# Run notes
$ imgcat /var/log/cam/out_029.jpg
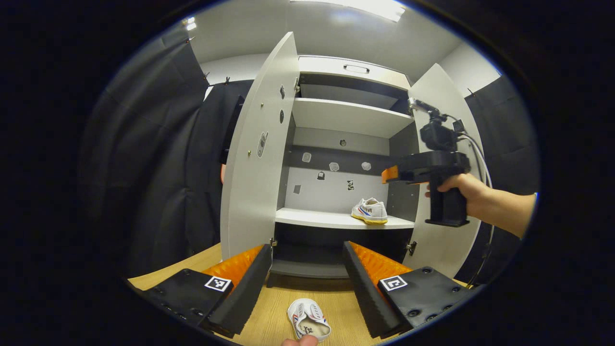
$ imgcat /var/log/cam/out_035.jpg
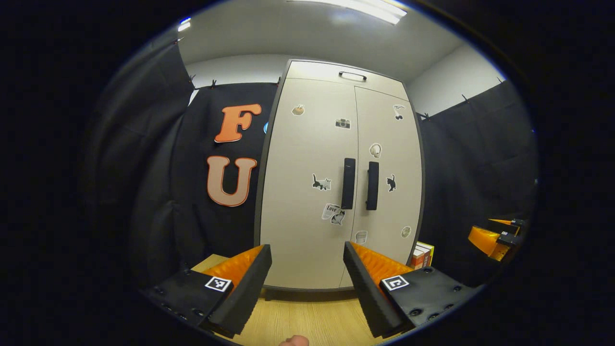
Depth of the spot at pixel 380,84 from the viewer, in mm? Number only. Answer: 516
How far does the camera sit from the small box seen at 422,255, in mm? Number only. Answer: 330
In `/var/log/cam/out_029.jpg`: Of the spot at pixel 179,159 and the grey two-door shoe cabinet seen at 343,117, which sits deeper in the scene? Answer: spot at pixel 179,159
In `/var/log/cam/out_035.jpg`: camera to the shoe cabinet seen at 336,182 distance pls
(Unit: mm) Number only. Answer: 448
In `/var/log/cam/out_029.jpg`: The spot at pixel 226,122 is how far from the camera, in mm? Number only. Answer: 825
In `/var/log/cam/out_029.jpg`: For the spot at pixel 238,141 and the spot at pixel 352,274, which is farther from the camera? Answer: spot at pixel 238,141
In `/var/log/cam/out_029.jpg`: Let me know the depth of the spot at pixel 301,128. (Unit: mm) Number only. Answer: 651
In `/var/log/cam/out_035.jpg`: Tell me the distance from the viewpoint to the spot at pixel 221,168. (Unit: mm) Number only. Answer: 823
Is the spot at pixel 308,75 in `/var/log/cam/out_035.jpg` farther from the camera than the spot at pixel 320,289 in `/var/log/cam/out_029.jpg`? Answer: Yes.
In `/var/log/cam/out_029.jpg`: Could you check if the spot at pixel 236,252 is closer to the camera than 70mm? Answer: No.
